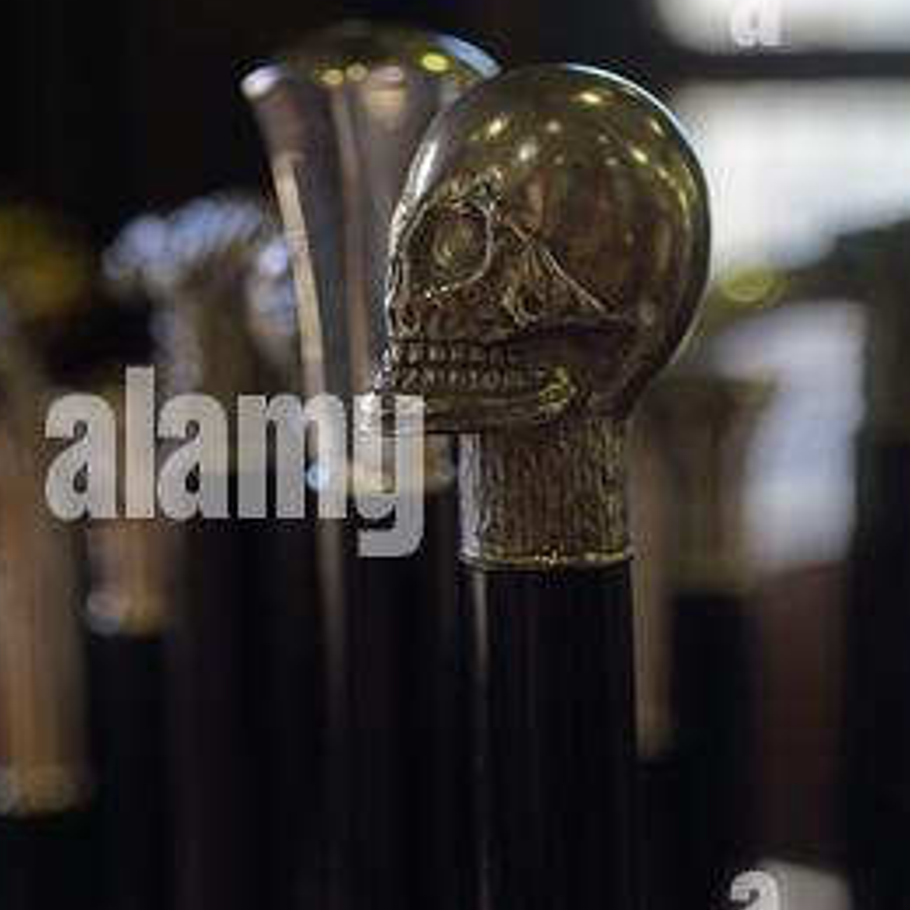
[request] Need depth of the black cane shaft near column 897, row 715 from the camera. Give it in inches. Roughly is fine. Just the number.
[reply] 30
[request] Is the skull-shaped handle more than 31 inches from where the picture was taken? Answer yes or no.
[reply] No.
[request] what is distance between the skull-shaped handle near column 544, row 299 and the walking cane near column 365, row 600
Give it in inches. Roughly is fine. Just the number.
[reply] 4
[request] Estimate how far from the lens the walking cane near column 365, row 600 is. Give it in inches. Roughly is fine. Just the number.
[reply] 24
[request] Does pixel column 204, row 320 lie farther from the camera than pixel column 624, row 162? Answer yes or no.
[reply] Yes.
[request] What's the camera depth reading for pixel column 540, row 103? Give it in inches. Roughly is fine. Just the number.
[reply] 21
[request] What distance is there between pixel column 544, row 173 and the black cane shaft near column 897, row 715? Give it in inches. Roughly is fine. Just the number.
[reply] 10
